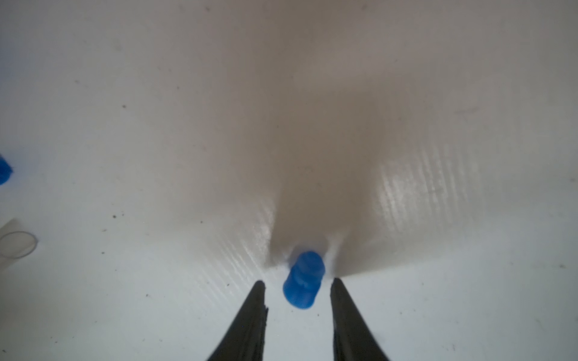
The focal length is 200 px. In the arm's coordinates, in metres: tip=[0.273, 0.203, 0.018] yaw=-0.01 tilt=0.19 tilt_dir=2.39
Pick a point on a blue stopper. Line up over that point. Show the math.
Blue stopper: pixel (305, 274)
Going straight down, the gripper lands at: (294, 292)
Error right in the picture ≈ 0.005 m
Error up in the picture ≈ 0.009 m
Picture right, in the arm's axes = (cos(yaw), sin(yaw)) = (cos(-0.01), sin(-0.01)) = (1.000, -0.010)
Picture up, in the arm's axes = (-sin(yaw), cos(yaw)) = (0.010, 1.000)
Move = error right × picture right + error up × picture up = 0.005 × (1.000, -0.010) + 0.009 × (0.010, 1.000) = (0.005, 0.009) m
New position = tip + move = (0.273, 0.203) + (0.005, 0.009) = (0.278, 0.212) m
Length of the move = √(0.005² + 0.009²) = 0.010 m
Already lined up (within 0.02 m)? 0.010 < 0.02, so yes
